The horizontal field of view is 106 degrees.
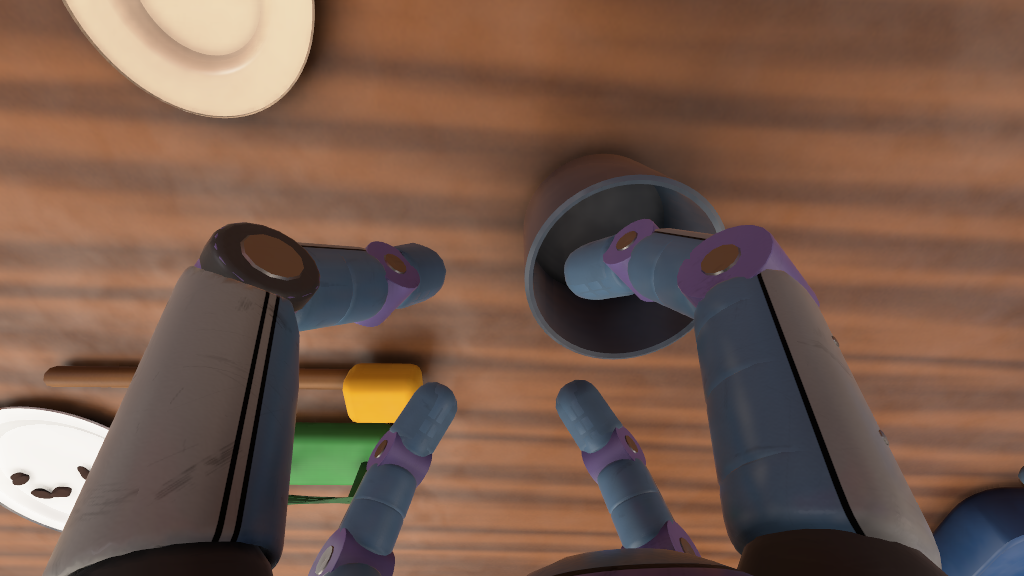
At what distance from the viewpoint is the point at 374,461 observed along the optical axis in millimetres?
164

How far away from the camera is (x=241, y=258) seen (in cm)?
7.7

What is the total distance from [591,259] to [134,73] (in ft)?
0.85

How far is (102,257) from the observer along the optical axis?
27.0 cm

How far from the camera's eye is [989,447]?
36.4 centimetres

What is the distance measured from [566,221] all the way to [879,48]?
0.19 m

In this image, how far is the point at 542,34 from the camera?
213mm

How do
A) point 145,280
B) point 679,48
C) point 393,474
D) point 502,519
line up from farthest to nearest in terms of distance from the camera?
point 502,519, point 145,280, point 679,48, point 393,474

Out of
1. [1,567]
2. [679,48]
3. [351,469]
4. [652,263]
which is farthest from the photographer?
[1,567]

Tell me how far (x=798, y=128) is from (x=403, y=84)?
0.23 m

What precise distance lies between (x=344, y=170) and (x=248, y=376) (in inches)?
8.38

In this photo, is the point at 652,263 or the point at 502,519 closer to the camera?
the point at 652,263

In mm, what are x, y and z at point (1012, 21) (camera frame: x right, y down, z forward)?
(271, -144, 213)

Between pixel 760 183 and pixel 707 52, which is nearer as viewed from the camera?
pixel 707 52

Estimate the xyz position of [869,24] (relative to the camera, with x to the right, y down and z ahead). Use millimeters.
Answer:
(194, -143, 213)

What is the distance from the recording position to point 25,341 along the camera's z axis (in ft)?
0.99

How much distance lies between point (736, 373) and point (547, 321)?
0.473 ft

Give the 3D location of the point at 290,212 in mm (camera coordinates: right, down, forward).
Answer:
(-145, -49, 257)

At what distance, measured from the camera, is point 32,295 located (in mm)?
283

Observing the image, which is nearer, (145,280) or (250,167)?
(250,167)

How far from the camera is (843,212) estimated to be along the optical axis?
26.1cm

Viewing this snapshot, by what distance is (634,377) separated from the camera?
323mm

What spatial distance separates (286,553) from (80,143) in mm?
425
